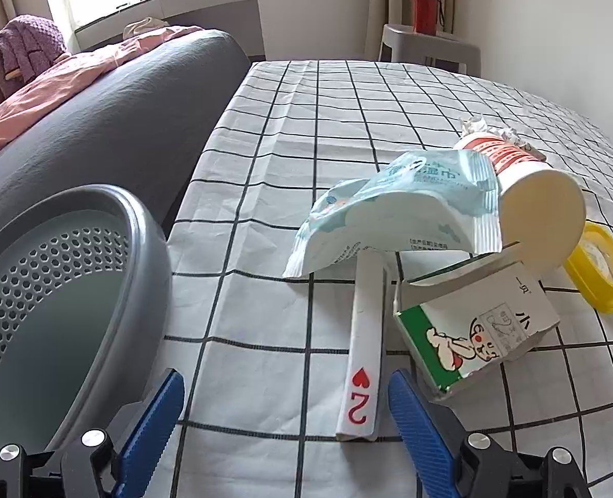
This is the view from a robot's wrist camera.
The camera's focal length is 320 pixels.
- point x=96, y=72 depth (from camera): 484 millimeters
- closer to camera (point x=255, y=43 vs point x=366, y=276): point x=366, y=276
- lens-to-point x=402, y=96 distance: 352 millimeters
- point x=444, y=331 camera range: 109 millimeters
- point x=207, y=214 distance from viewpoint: 189 millimeters
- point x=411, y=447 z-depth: 81 millimeters
